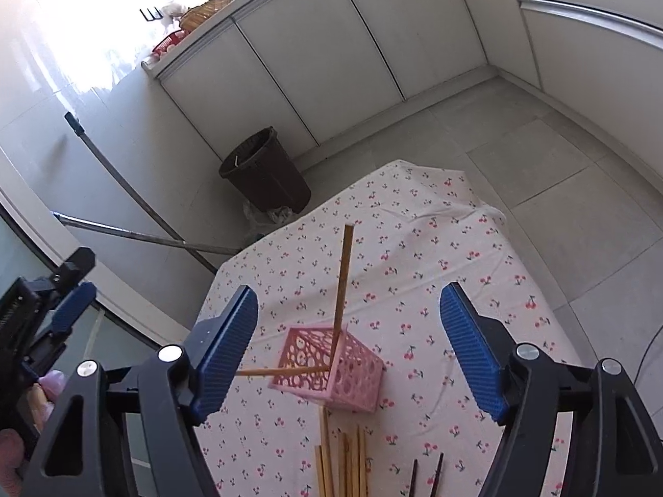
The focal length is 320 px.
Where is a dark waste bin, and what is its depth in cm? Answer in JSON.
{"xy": [260, 169], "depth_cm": 102.2}
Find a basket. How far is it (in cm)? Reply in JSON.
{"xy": [195, 17], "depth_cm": 98.1}
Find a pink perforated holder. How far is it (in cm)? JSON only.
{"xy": [356, 369], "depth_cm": 28.5}
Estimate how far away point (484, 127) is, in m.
0.992
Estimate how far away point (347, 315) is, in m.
0.420
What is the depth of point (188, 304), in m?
0.780
